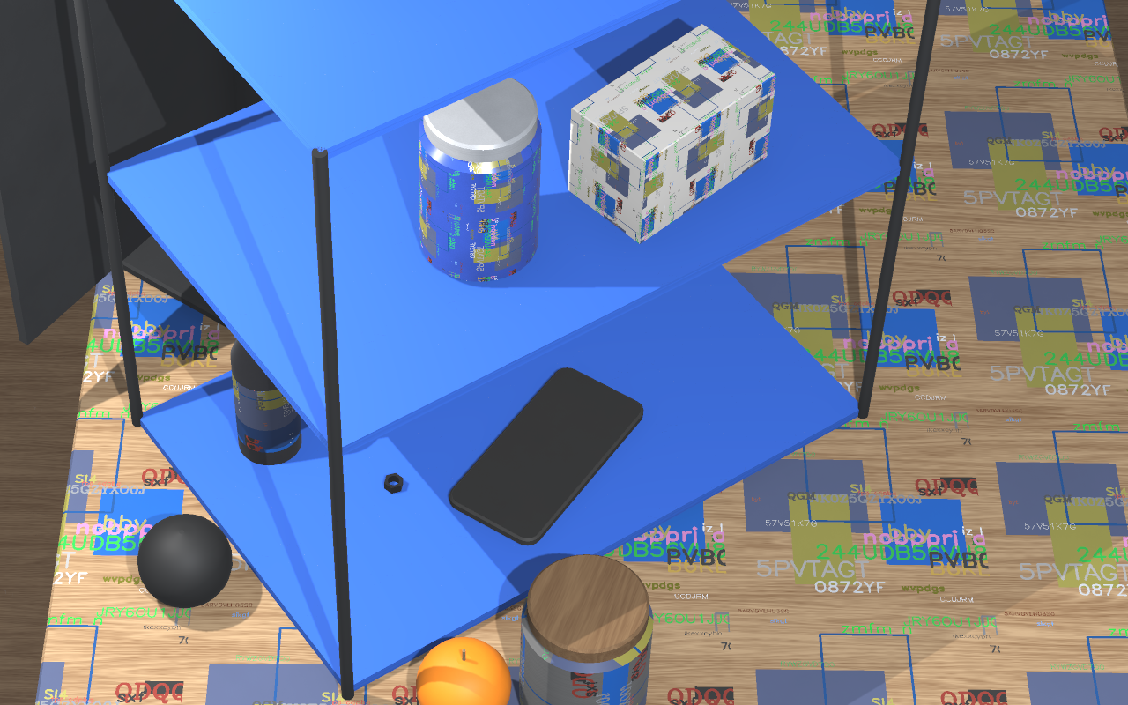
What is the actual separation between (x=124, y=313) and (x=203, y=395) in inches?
5.09

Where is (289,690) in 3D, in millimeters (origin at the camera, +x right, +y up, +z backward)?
(-191, -236, -1894)

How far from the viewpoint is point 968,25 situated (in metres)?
2.380

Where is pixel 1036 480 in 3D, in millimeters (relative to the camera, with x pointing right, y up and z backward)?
(355, -96, -2039)

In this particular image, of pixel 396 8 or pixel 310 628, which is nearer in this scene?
pixel 396 8

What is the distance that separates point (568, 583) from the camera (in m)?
1.821

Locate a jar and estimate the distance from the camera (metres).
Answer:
(585,634), 1.793 metres

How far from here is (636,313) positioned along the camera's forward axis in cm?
212.9

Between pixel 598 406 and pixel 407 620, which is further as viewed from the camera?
pixel 598 406

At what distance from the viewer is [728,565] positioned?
1978 millimetres

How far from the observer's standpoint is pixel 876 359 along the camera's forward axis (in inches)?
79.73

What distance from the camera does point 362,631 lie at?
1.919 meters

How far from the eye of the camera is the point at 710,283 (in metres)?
2.153

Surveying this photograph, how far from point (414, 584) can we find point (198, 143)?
35.1 cm

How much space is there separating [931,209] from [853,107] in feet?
0.431

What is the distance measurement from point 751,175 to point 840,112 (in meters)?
0.093

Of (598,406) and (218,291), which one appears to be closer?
(218,291)

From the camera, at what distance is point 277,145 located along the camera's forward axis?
1.872 metres
